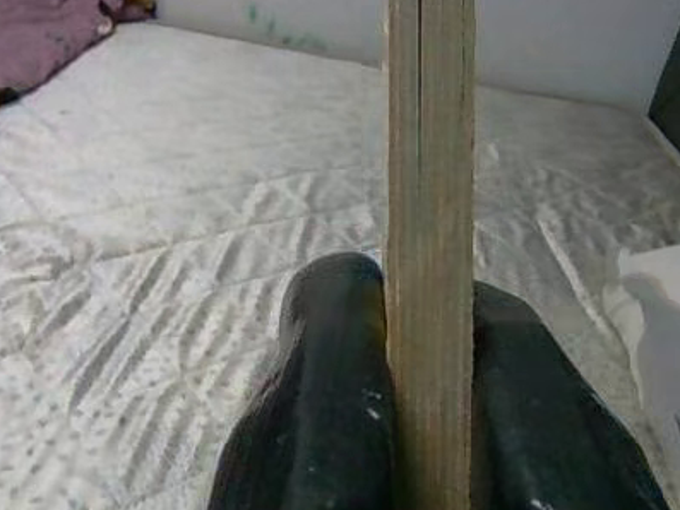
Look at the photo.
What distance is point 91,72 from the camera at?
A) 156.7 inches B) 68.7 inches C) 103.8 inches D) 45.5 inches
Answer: D)
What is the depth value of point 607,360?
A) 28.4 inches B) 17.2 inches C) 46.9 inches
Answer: A)
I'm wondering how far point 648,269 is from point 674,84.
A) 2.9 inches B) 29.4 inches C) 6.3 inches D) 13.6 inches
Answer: B)
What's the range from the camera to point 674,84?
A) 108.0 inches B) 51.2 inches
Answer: B)
